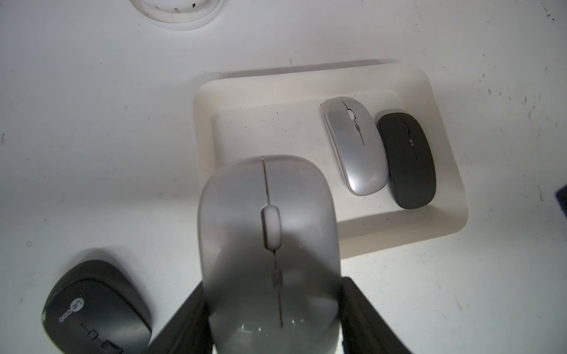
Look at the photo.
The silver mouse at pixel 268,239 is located 4.0 cm from the end effector's fingertips.
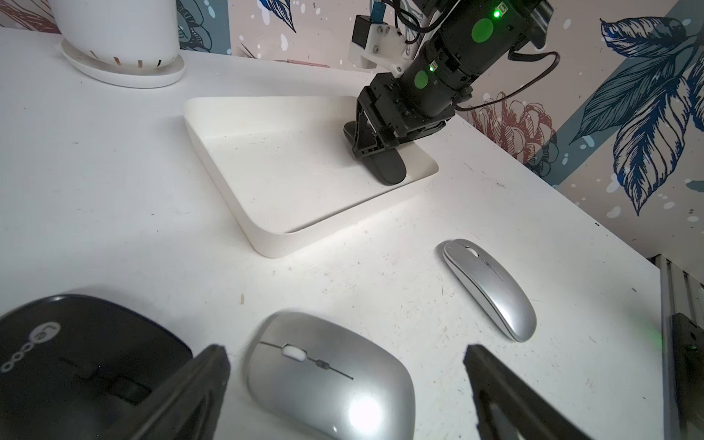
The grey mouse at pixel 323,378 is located 6.7 cm from the end effector's fingertips.
